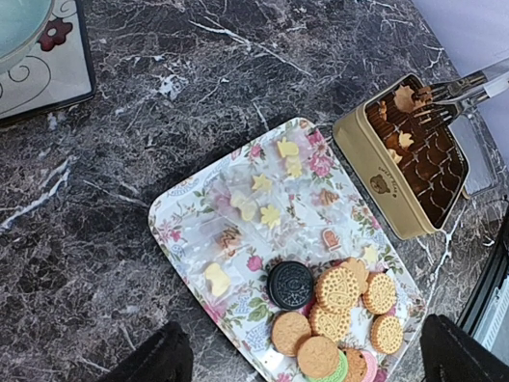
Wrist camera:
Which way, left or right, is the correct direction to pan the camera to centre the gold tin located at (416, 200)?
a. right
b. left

a.

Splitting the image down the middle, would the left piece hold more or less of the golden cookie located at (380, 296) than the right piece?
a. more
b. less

b.

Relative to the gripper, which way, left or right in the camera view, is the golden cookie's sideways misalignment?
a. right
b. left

a.

